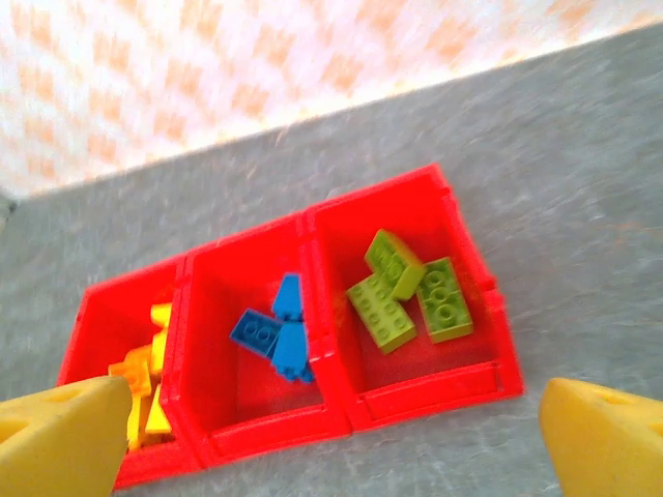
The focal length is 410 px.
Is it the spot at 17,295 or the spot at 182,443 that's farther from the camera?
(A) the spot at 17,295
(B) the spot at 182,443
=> A
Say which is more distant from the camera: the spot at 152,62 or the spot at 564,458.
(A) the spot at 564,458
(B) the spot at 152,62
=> B
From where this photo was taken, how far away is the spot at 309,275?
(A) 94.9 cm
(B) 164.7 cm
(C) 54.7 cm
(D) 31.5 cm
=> D
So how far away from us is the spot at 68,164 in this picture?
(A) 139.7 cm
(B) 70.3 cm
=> B
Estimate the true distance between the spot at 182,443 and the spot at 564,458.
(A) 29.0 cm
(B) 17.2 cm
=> A
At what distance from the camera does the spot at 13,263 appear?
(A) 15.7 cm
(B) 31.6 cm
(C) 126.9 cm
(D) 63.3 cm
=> D
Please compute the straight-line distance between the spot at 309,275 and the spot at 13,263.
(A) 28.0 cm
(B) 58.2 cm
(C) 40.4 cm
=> B
